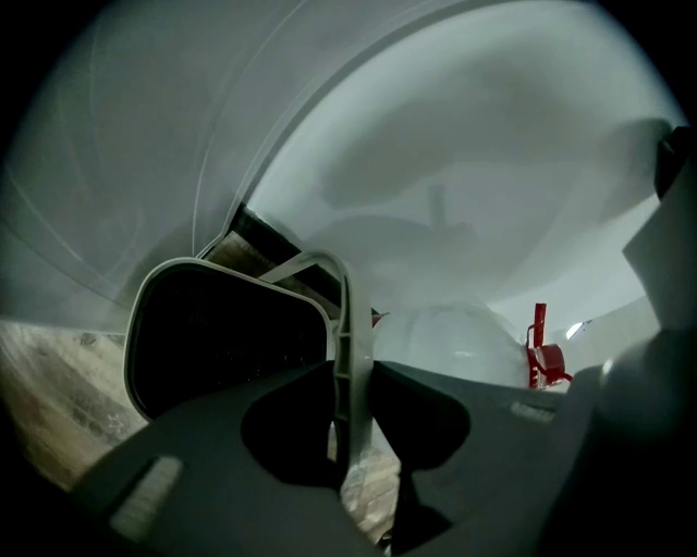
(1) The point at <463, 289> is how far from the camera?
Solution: 33.2 cm, roughly.
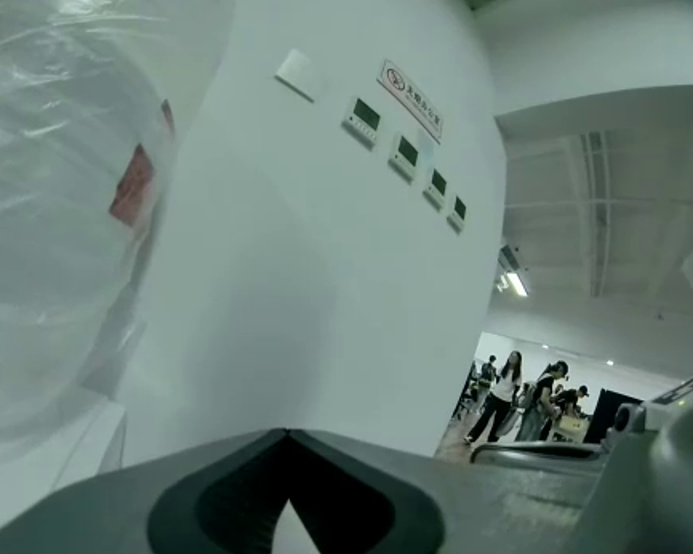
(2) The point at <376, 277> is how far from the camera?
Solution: 49.2 cm, roughly.
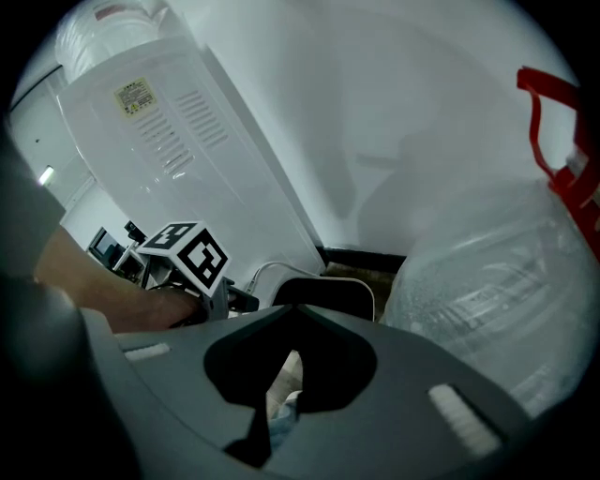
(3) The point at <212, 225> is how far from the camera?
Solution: 22.7 cm, roughly.
